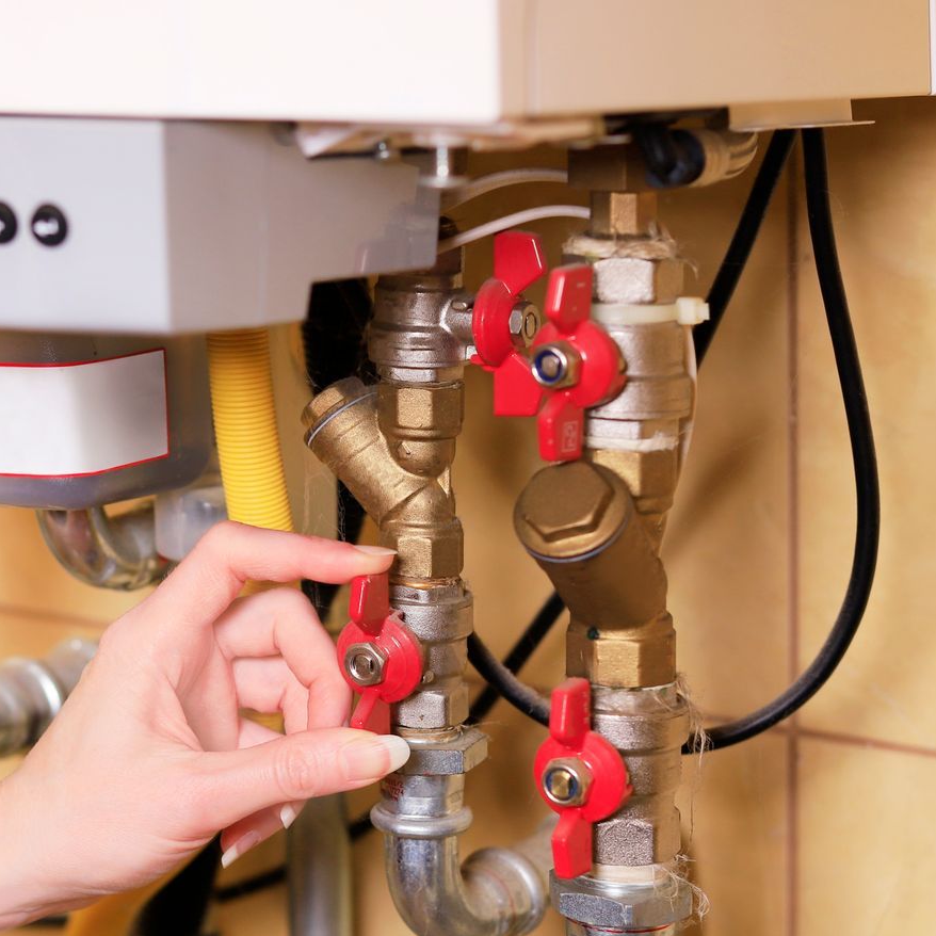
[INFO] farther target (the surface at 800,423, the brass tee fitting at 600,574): surface at 800,423
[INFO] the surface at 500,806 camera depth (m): 1.199
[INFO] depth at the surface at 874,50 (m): 0.939
